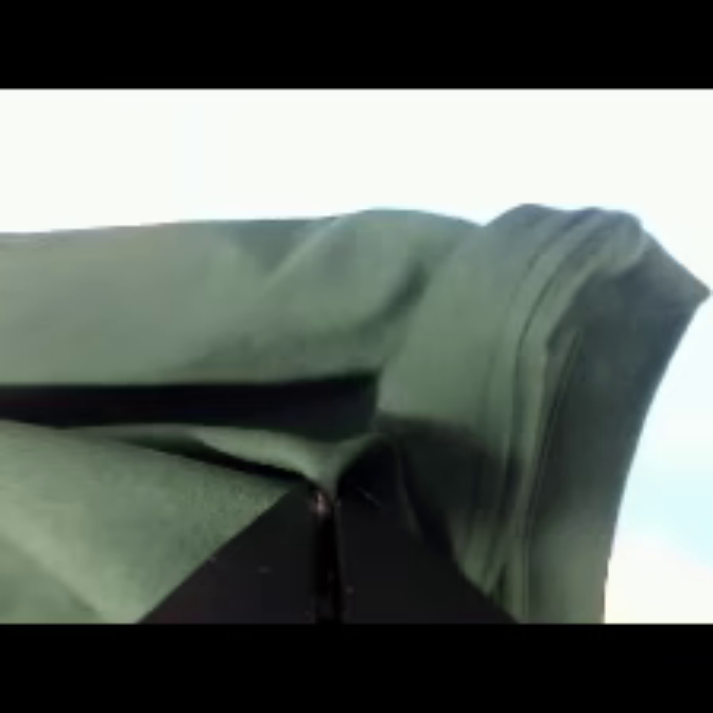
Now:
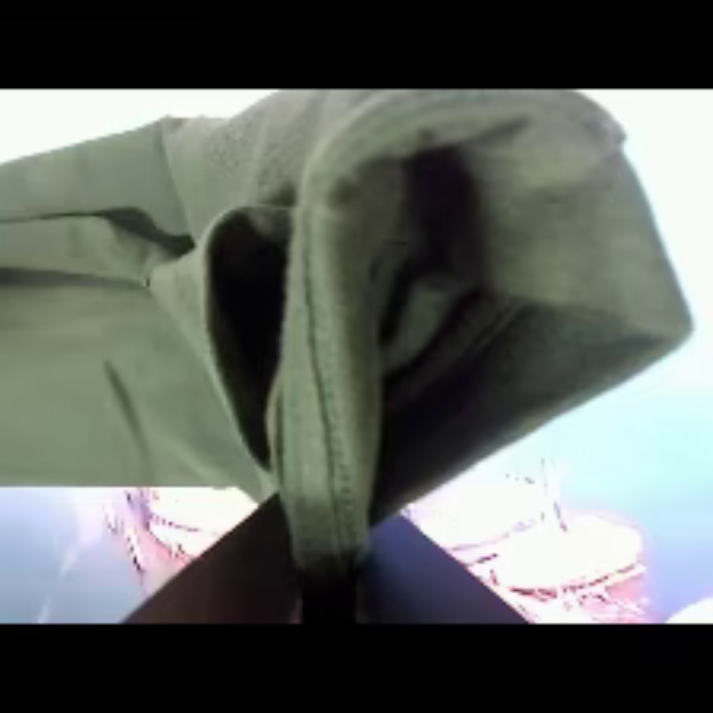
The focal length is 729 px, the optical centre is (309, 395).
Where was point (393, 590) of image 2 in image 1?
on the gripper
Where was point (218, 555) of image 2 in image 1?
on the gripper
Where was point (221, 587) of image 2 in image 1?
on the gripper
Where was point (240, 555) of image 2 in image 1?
on the gripper
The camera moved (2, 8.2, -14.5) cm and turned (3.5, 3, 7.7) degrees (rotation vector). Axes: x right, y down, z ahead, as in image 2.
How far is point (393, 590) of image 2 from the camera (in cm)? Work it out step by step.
In image 1: it moves with the camera, so can't triangulate
Depth by eye ≈ 13.2 cm
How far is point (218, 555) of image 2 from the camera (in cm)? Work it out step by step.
In image 1: it moves with the camera, so can't triangulate
Depth by eye ≈ 14.1 cm
